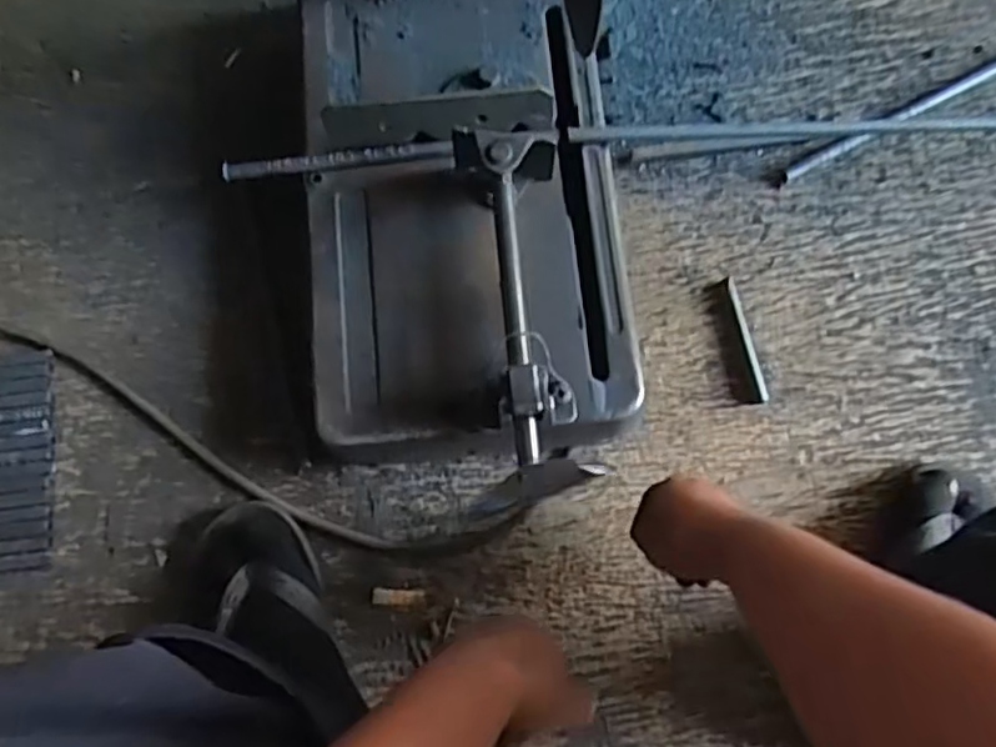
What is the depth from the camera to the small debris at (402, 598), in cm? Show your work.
Edges: (371, 596), (426, 599)
Real span across the line of sight ~ 4.4 cm
Span in pixels = sqrt((426 - 371)**2 + (599 - 596)**2) = 55 px
Focal length ~ 770 px
Depth = focal length * real span / span in pixels = 770 * 4.4 / 55 = 61.6 cm
